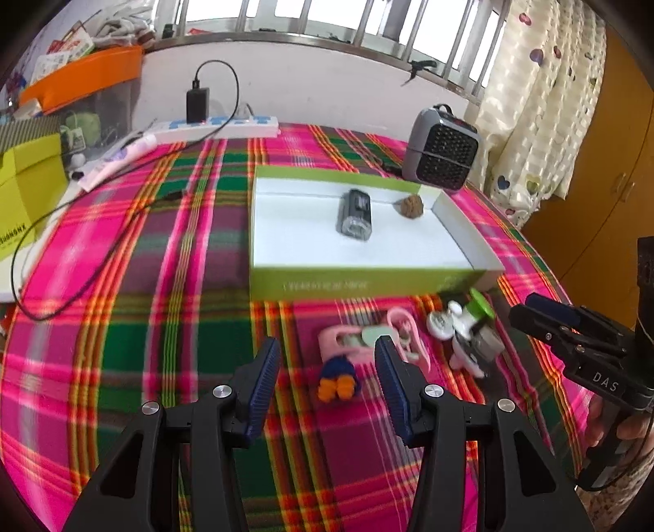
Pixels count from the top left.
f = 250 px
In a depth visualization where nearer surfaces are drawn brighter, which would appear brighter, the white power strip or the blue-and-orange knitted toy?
The blue-and-orange knitted toy.
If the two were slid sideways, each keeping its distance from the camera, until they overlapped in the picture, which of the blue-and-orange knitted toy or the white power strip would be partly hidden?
The white power strip.
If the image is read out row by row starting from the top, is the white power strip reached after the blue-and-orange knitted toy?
No.
